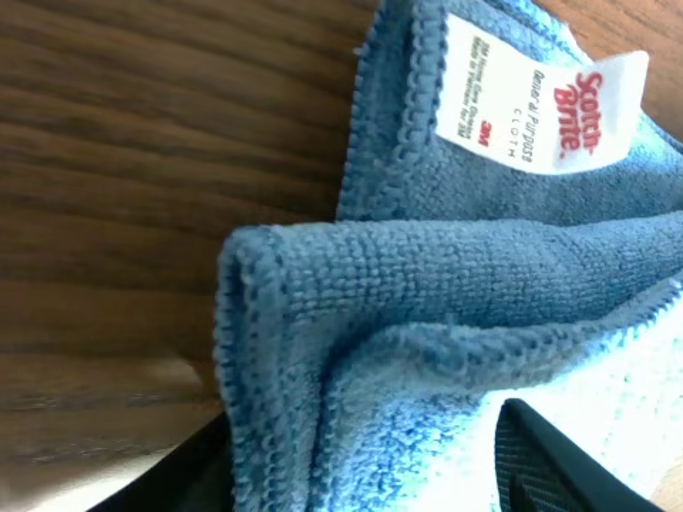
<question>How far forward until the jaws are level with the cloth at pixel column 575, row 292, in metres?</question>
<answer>It's 0.013 m.</answer>
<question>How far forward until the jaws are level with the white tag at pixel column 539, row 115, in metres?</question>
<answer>It's 0.045 m.</answer>
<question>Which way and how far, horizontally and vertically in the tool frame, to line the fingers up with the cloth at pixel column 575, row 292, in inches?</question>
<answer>The alignment correction needed for the cloth at pixel column 575, row 292 in the gripper frame is 1.7 in to the right and 0.9 in up.</answer>
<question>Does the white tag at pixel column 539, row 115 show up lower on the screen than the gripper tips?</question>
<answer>No.</answer>
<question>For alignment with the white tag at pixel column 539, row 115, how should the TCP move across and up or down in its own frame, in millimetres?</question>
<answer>Move 40 mm to the right and 54 mm up.</answer>
